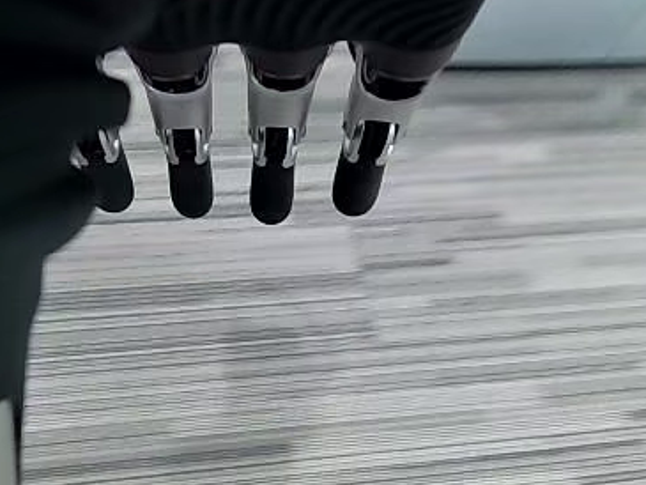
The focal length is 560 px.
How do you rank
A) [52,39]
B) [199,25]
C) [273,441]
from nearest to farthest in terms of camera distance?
[52,39] → [199,25] → [273,441]

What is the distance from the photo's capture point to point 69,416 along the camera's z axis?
54.8 cm

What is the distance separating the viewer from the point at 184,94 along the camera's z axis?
135 millimetres

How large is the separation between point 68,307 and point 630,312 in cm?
70.9

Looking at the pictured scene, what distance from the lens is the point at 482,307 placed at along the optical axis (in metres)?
0.740

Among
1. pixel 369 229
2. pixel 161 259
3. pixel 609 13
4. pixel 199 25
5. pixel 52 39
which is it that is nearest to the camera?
pixel 52 39

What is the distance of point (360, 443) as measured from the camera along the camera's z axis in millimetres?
614

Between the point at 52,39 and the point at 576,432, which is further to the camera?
the point at 576,432

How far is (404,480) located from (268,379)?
186 mm

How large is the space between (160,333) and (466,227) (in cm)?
43.4

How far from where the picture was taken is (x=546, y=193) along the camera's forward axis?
85.8cm

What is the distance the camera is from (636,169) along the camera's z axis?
921 mm

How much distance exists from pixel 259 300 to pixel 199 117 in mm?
533

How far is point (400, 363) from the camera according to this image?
2.213 feet

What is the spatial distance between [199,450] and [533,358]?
0.423 metres

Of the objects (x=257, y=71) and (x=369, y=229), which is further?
(x=369, y=229)

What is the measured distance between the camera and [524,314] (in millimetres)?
748

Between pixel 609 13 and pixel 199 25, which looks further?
pixel 609 13

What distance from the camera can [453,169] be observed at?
84.6 cm

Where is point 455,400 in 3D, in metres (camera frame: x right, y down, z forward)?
(0.154, 0.187, 0.666)

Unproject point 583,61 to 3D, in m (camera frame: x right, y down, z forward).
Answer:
(0.392, -0.272, 0.982)

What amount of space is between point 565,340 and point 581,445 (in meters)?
0.130

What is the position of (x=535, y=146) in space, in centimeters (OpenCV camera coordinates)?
(30.3, -13.5, 90.2)
